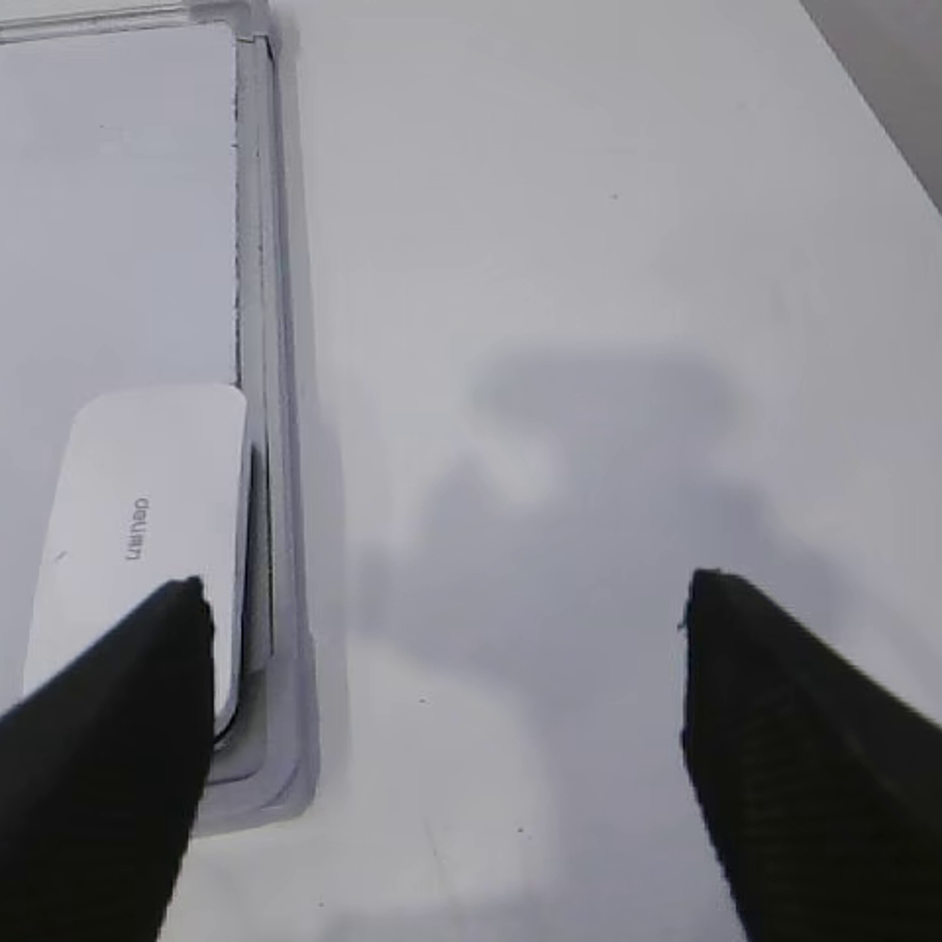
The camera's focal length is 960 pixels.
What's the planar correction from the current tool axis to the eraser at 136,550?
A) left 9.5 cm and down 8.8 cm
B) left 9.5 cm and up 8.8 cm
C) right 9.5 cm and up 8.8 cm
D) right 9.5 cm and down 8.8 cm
A

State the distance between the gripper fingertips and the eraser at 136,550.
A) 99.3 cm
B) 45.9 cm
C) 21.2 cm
C

